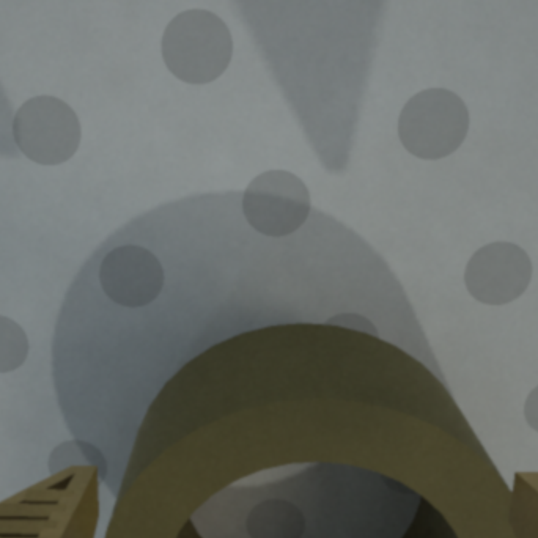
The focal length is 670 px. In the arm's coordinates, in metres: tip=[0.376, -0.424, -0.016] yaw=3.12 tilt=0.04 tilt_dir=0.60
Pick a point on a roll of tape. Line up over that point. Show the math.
Roll of tape: at (309, 417)
Where the gripper would land: (296, 429)
Error right in the picture ≈ 0.003 m
Error up in the picture ≈ 0.003 m
Picture right, in the arm's axes = (cos(yaw), sin(yaw)) = (cos(3.12), sin(3.12)) = (-1.000, 0.022)
Picture up, in the arm's axes = (-sin(yaw), cos(yaw)) = (-0.022, -1.000)
Move = error right · picture right + error up · picture up = 0.003 · (-1.000, 0.022) + 0.003 · (-0.022, -1.000) = (-0.003, -0.003) m
New position = tip + move = (0.376, -0.424) + (-0.003, -0.003) = (0.373, -0.427) m
Length of the move = √((-0.003)² + (-0.003)²) = 0.004 m
Already lined up (within 0.02 m)? 0.004 < 0.02, so yes
